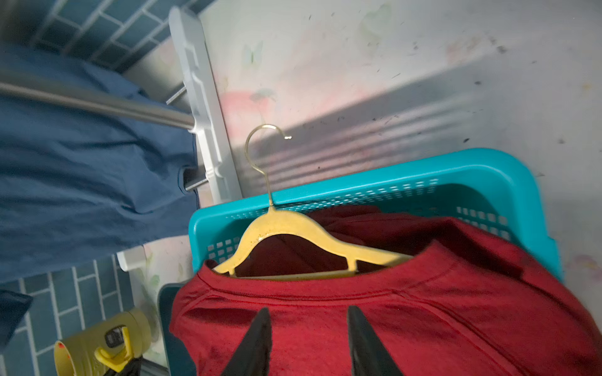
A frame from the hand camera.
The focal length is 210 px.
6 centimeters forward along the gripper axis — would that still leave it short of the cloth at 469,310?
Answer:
Nope
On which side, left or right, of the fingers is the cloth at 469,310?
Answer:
Right
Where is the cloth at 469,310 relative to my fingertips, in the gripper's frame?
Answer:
Right by 11.5 centimeters; down by 4.6 centimeters; forward by 3.8 centimeters
